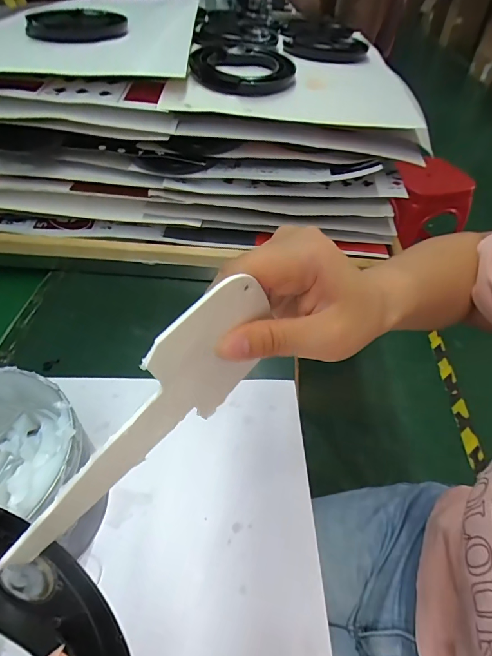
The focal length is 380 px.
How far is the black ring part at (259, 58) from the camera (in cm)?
48.5
